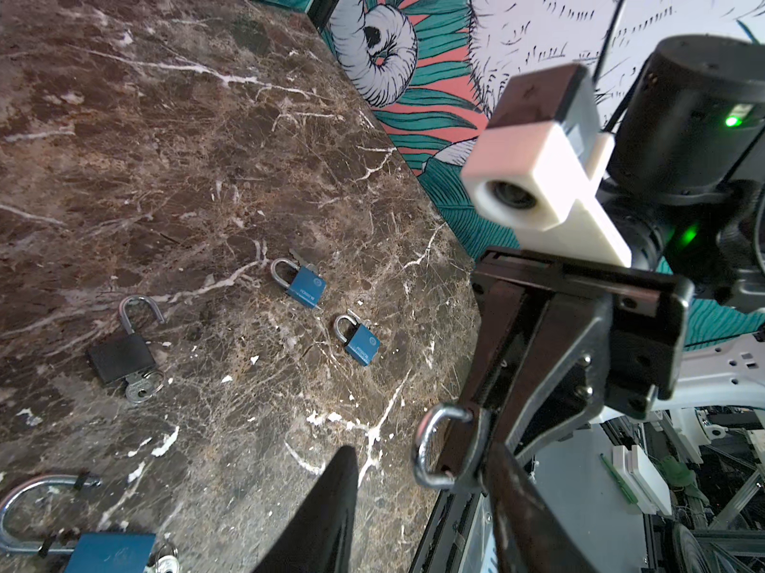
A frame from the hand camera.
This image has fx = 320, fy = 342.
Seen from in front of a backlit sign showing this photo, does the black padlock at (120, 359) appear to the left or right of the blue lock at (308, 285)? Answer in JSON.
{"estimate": "left"}
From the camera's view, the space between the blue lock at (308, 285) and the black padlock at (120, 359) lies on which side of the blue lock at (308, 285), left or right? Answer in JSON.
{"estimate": "left"}
